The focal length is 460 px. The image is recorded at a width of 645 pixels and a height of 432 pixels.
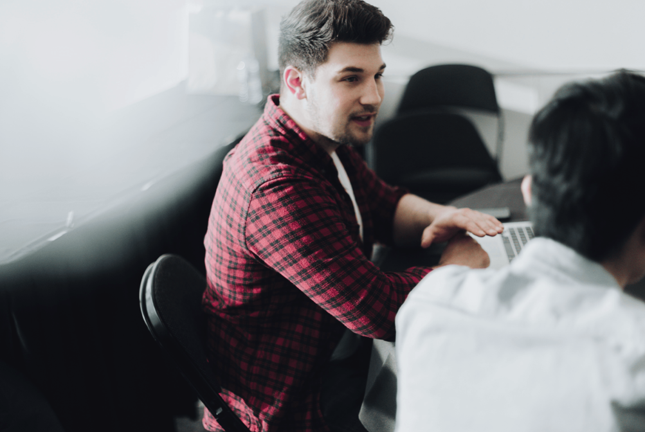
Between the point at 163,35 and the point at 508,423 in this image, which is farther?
the point at 163,35

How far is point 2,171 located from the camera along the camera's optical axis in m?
1.32

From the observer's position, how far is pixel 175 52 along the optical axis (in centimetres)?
223

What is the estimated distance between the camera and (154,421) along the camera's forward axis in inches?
58.4

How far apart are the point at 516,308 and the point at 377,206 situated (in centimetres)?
82

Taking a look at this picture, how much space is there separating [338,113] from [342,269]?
1.28ft

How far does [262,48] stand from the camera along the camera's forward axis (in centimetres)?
242

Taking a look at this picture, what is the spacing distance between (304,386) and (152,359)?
706mm

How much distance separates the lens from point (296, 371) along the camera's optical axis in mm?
970

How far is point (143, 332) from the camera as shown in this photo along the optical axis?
1450 mm

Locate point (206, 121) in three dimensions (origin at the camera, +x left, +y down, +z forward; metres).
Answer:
(0.52, -0.42, 2.05)

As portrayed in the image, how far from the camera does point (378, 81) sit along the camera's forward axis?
3.60 ft

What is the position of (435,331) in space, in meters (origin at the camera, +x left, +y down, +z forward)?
(-0.13, 0.13, 0.53)

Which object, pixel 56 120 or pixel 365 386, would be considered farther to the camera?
pixel 56 120

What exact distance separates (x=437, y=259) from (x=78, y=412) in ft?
3.40

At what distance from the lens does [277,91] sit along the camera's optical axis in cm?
243

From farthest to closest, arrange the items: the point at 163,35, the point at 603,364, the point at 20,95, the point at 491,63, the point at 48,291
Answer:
the point at 491,63 → the point at 163,35 → the point at 20,95 → the point at 48,291 → the point at 603,364

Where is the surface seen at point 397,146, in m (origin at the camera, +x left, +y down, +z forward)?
(-0.39, -0.36, 2.35)

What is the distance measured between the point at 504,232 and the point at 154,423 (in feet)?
4.02

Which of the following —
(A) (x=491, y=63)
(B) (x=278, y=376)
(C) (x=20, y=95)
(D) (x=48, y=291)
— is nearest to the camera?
(B) (x=278, y=376)

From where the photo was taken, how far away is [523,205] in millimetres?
1304

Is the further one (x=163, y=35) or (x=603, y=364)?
(x=163, y=35)

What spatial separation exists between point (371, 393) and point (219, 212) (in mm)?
483
